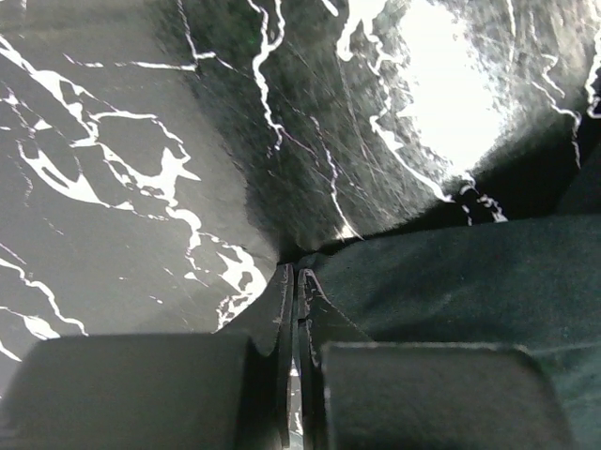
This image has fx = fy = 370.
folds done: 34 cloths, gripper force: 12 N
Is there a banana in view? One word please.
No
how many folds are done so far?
34 cloths
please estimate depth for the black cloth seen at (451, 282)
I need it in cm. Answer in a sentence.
The camera is separated from the black cloth seen at (451, 282) by 13.7 centimetres.
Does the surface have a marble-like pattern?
Yes, it has a marble-like pattern.
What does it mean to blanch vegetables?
Boil briefly, then chill in ice water
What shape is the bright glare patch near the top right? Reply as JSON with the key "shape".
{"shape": "oval"}
